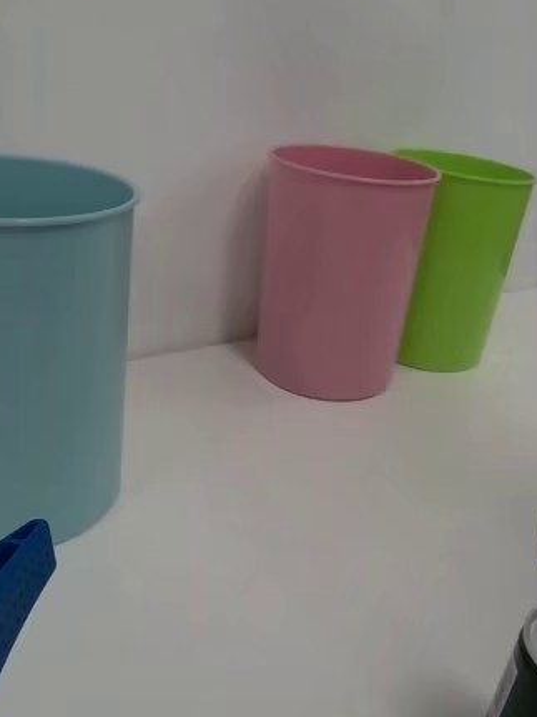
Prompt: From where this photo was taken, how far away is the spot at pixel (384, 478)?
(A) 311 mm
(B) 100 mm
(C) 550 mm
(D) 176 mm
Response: C

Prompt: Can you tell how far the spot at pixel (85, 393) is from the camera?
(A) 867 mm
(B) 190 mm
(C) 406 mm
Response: C

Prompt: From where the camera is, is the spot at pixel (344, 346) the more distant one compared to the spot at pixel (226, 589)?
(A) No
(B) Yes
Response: B

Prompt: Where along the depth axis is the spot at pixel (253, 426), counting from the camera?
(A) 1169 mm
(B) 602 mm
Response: B

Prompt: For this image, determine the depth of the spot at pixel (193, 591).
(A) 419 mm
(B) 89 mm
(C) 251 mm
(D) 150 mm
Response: A

